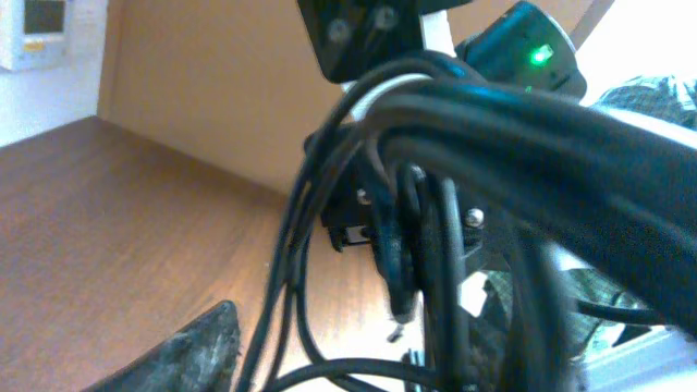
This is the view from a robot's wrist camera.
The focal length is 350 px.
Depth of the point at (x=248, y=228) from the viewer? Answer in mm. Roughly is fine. 686
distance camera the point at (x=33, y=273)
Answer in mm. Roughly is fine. 429
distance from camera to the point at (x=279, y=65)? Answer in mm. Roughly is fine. 735
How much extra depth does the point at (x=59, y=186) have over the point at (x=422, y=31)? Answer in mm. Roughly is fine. 425
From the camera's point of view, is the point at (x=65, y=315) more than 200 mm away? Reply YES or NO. YES
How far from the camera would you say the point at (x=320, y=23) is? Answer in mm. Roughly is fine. 140
